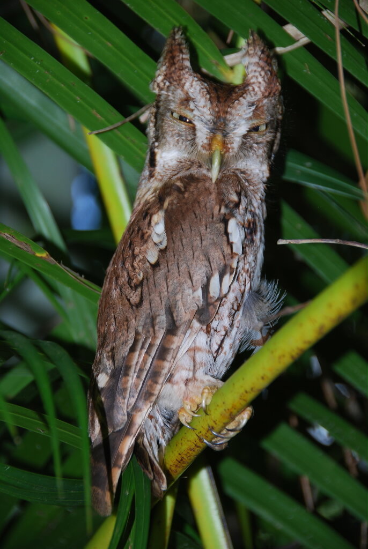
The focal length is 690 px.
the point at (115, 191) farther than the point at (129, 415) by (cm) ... 4
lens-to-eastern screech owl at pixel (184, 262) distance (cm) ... 29
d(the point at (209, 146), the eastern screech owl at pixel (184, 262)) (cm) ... 6
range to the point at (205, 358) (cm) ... 30
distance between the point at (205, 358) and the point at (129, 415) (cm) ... 4
